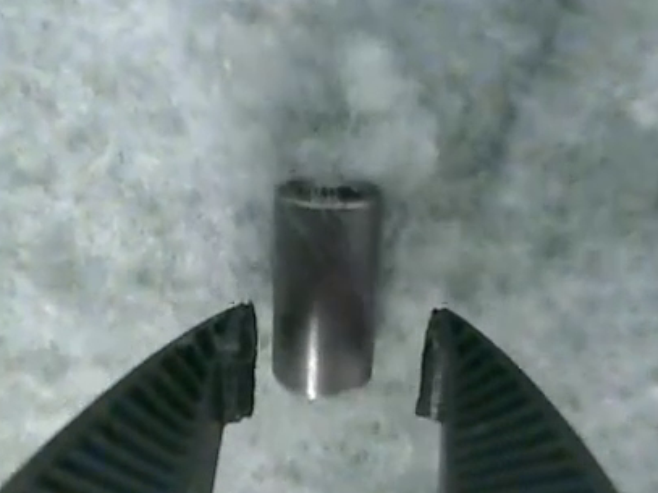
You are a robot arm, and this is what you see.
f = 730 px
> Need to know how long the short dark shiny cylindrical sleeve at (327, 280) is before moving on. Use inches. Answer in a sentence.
Measured along its longest side, the short dark shiny cylindrical sleeve at (327, 280) is about 1.4 inches.
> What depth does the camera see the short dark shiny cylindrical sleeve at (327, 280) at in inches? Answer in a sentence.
In camera coordinates, the short dark shiny cylindrical sleeve at (327, 280) has a depth of 4.8 inches.
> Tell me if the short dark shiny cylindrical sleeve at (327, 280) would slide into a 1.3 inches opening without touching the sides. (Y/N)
Y
